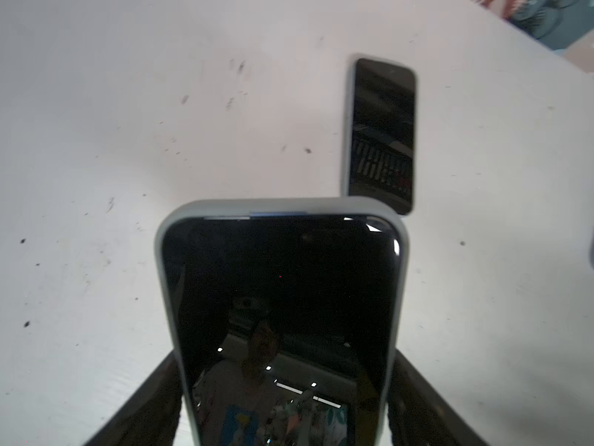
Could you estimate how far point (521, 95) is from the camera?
315 mm

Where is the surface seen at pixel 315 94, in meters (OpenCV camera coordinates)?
(0.018, -0.120, 0.251)

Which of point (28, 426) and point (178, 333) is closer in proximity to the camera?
point (178, 333)

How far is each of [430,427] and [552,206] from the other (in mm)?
361

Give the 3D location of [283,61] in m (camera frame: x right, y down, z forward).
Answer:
(-0.014, -0.151, 0.247)

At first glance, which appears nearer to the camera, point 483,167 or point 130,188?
point 130,188

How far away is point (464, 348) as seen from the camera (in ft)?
0.862

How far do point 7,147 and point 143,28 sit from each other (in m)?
0.146

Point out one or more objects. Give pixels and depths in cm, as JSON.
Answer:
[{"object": "spare phone", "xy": [381, 131], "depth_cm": 25.2}, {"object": "pale phone case", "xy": [281, 207], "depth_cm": 6.8}]

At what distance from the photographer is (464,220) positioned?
0.278 meters

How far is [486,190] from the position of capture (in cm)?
28.9

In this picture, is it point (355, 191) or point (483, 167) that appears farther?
point (483, 167)

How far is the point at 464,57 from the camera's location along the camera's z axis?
0.987 ft

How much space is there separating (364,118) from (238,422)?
0.243 m

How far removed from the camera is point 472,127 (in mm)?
293

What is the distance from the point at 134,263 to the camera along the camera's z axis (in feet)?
0.652

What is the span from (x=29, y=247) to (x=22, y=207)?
1.20 inches

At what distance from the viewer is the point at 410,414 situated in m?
0.078
